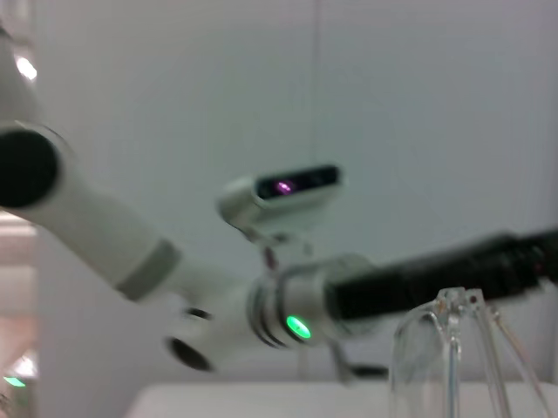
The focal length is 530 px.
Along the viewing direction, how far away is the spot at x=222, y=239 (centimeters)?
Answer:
Around 72.5cm.
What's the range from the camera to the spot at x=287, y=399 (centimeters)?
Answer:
Around 67.0cm.
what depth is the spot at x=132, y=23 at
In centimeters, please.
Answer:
Around 69.8cm.
